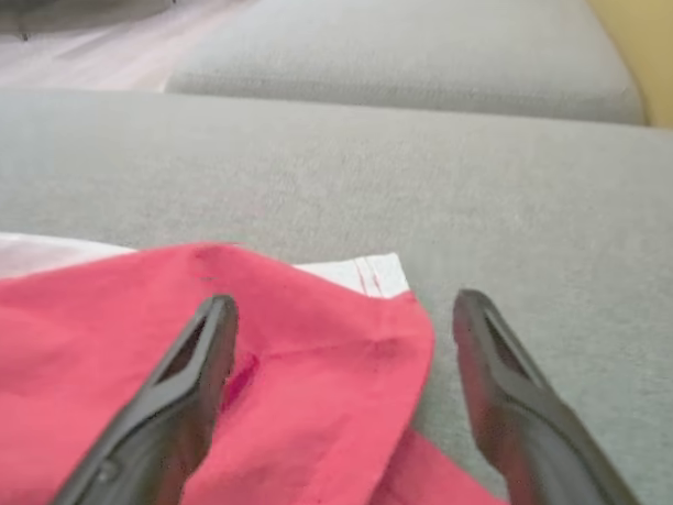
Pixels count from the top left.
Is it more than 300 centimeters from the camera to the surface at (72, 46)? no
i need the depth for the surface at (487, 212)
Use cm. 28.0 centimeters
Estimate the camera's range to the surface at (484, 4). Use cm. 74.8 centimeters
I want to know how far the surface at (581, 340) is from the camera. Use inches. 8.3 inches
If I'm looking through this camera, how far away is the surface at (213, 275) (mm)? 196 millimeters
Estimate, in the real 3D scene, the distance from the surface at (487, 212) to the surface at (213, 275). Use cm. 15.1 centimeters
